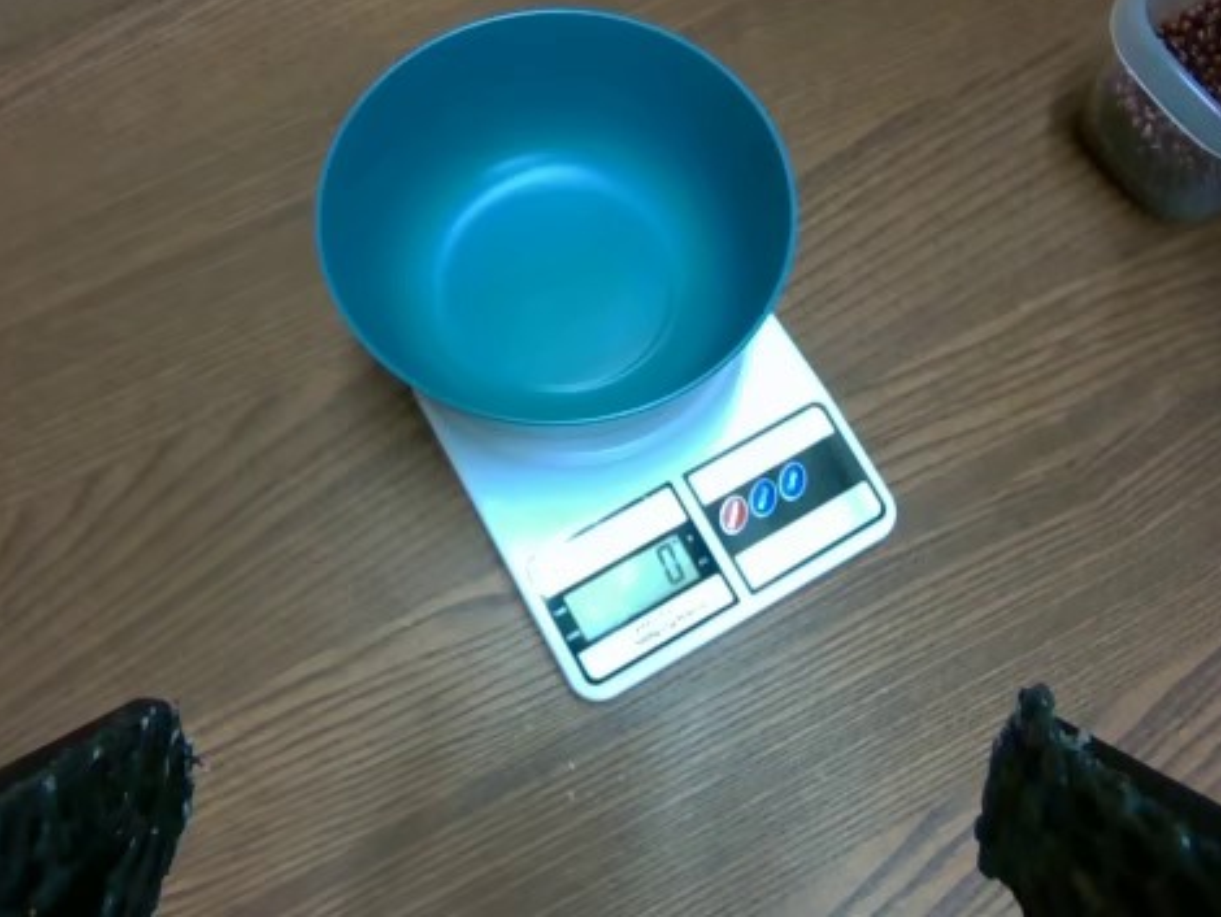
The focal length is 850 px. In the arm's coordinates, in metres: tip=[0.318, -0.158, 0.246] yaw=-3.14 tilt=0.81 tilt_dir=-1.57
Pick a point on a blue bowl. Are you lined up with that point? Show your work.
Blue bowl: pixel (554, 216)
Going straight down, the gripper lands at: (592, 756)
Error right in the picture ≈ -0.019 m
Error up in the picture ≈ 0.216 m
Picture right, in the arm's axes = (cos(yaw), sin(yaw)) = (cos(-3.14), sin(-3.14)) = (-1.000, -0.002)
Picture up, in the arm's axes = (-sin(yaw), cos(yaw)) = (0.002, -1.000)
Move = error right * picture right + error up * picture up = -0.019 * (-1.000, -0.002) + 0.216 * (0.002, -1.000) = (0.019, -0.216) m
Goal = tip + move = (0.318, -0.158) + (0.019, -0.216) = (0.337, -0.374) m
Length of the move = sqrt(0.019^2 + (-0.216)^2) = 0.217 m
Lined up (within 0.02 m)? 0.217 >= 0.02, so no
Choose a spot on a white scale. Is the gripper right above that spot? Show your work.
White scale: pixel (674, 546)
Going straight down, the gripper lands at: (592, 756)
Error right in the picture ≈ 0.032 m
Error up in the picture ≈ 0.080 m
Picture right, in the arm's axes = (cos(yaw), sin(yaw)) = (cos(-3.14), sin(-3.14)) = (-1.000, -0.002)
Picture up, in the arm's axes = (-sin(yaw), cos(yaw)) = (0.002, -1.000)
Move = error right * picture right + error up * picture up = 0.032 * (-1.000, -0.002) + 0.080 * (0.002, -1.000) = (-0.032, -0.080) m
Goal = tip + move = (0.318, -0.158) + (-0.032, -0.080) = (0.286, -0.238) m
Length of the move = sqrt((-0.032)^2 + (-0.080)^2) = 0.086 m
Lined up (within 0.02 m)? 0.086 >= 0.02, so no
